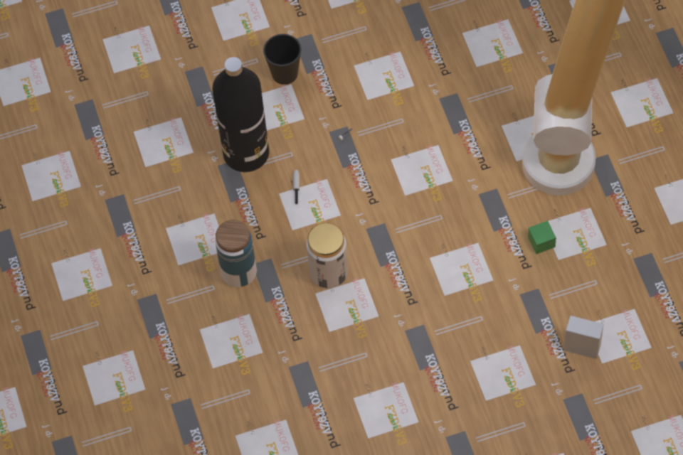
1. Depth to the box seen at 583,337, please.
4.12 meters
2. How far away from the viewer does the bottle seen at 240,117 sit?
4.21 meters
3. Need depth of the cup seen at 282,57 from the camera.
4.48 meters
